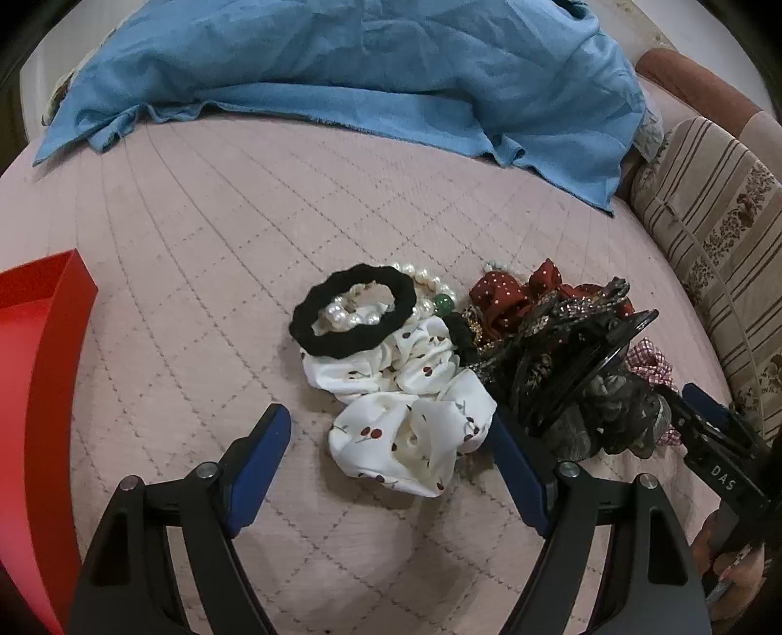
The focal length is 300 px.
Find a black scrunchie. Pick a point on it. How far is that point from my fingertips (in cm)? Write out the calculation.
Where the fingertips would meet: pixel (388, 405), depth ~ 13.1 cm
Black scrunchie: pixel (362, 338), depth ~ 11.7 cm
Forward = object depth - fingertip depth = 11.7 - 13.1 = -1.4 cm
Right of the fingertips ~ -1.0 cm
Down from the fingertips ~ -3.1 cm
Total distance = sqrt(forward**2 + right**2 + down**2) = sqrt((-1.4)**2 + (-1.0)**2 + (-3.1)**2) = 3.5 cm
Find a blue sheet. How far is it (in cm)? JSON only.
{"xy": [386, 74], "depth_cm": 27.3}
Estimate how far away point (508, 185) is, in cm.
29.7
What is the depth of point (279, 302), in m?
0.149
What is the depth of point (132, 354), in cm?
11.0
